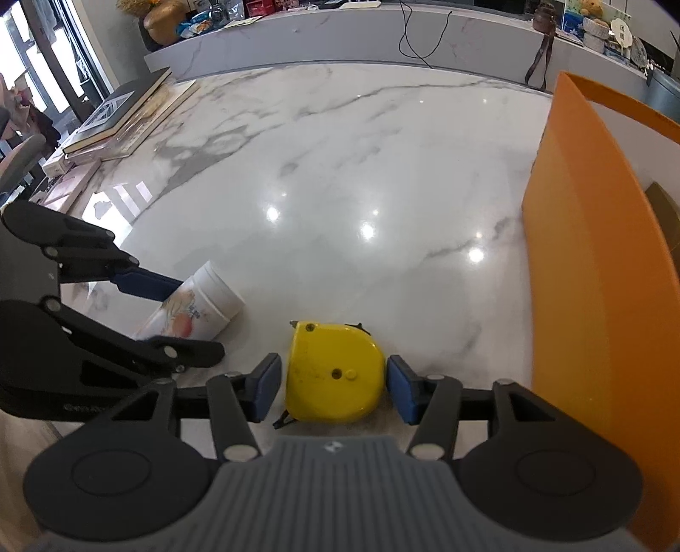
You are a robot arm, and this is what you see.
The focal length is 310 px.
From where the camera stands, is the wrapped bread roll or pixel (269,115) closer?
not in the image
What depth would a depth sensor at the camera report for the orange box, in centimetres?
9.7
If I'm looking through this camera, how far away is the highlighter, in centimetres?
not in frame
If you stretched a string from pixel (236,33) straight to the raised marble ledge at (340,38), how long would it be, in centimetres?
63.9
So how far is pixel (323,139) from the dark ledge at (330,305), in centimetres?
not in the image
